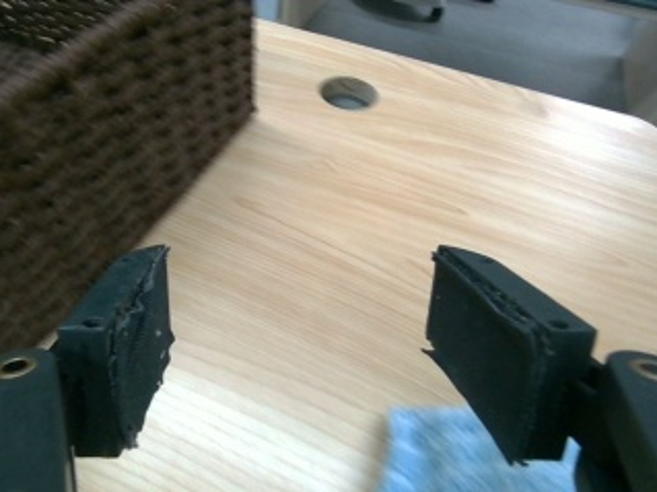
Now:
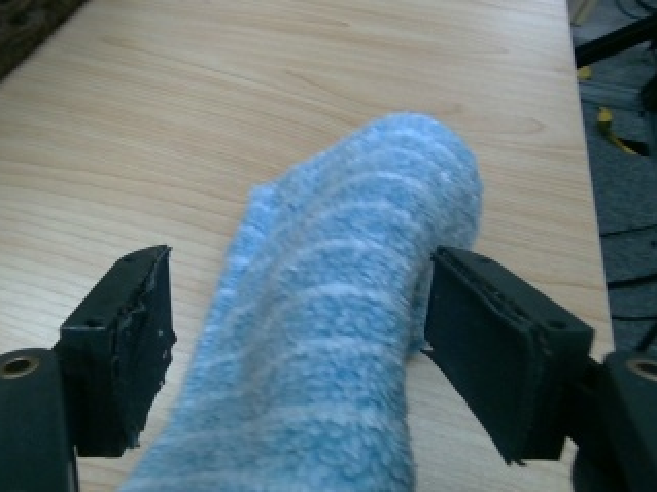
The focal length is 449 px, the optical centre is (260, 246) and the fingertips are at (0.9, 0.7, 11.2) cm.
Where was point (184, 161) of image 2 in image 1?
[313, 354]
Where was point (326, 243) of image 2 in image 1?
out of view
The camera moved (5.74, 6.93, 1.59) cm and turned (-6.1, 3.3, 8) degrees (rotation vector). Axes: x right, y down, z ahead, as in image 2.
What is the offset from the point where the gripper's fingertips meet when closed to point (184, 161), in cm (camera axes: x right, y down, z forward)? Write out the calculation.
Match in image 1: (313, 354)
Lens distortion: small
With the camera's turn undone = (313, 354) rotated by (6.1, -3.3, -8) degrees = (297, 298)
Disparity in y = 298 − 161 = 137 px
Pixels from centre = 298 − 246 = 52 px
Depth = (focal length × move down − pixels from centre × move ahead) ÷ disparity = (449 × 6.93 − 52 × 1.59) ÷ 137 = (3111.57 − 82.68) ÷ 137 = 3028.89 ÷ 137 = 22.1 cm
Right of the camera = (x − centre x) × depth ÷ focal length = (184 − 260) × 22.1 ÷ 449 = -3.7 cm
Down from the camera = (y − centre y) × depth ÷ focal length = (161 − 246) × 22.1 ÷ 449 = -4.2 cm
Offset = (right, down, depth) − fingertips = (-3.7, -4.2, 22.1) − (0.9, 0.7, 11.2) = (-4.6, -4.9, 10.9) cm
Between the fingers? no
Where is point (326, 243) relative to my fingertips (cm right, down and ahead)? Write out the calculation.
Match in image 1: out of view, so can't triangulate
Estimated depth ≈ 12.2 cm
Right of the camera = (x − centre x) × depth ÷ focal length = (326 − 260) × 12.2 ÷ 449 = 1.8 cm
Down from the camera = (y − centre y) × depth ÷ focal length = (243 − 246) × 12.2 ÷ 449 = -0.1 cm
Offset = (right, down, depth) − fingertips = (1.8, -0.1, 12.2) − (0.9, 0.7, 11.2) = (0.9, -0.8, 1.0) cm
Between the fingers? maybe
